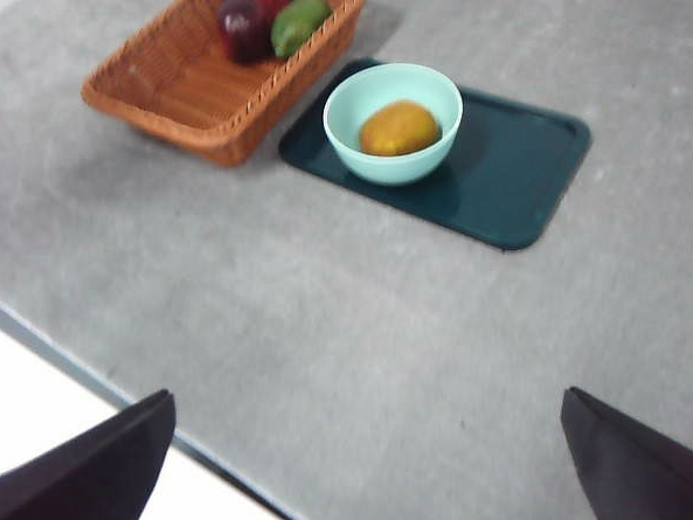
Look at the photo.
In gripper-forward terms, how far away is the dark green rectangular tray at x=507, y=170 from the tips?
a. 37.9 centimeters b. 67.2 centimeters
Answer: a.
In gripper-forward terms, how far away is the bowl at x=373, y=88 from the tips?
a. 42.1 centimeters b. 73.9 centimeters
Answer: a.
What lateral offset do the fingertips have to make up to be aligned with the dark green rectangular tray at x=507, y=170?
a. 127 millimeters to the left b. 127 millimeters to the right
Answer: b.
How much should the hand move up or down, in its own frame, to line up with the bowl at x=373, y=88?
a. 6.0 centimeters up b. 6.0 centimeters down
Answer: a.
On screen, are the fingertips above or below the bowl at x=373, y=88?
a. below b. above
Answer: a.
